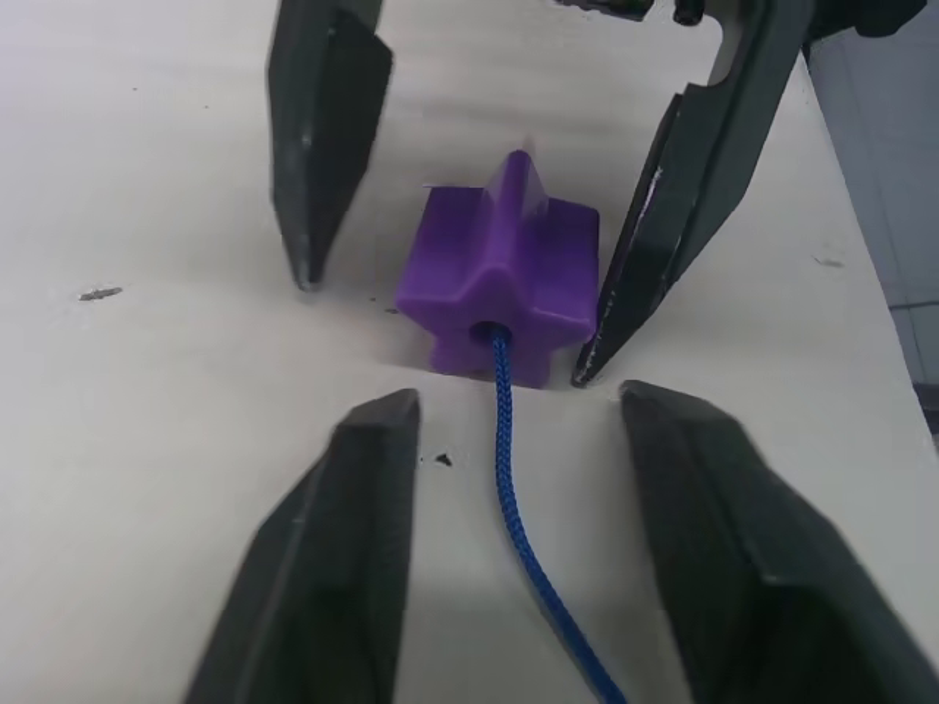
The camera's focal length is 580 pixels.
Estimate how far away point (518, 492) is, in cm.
9.7
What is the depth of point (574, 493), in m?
0.097
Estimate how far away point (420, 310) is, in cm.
9.3
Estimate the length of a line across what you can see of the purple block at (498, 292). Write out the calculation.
Actual size ≈ 3.8 cm
Opposite edges: (487, 370), (520, 151)
Apparent size = sqrt((520 - 487)^2 + (370 - 151)^2) = 221 px
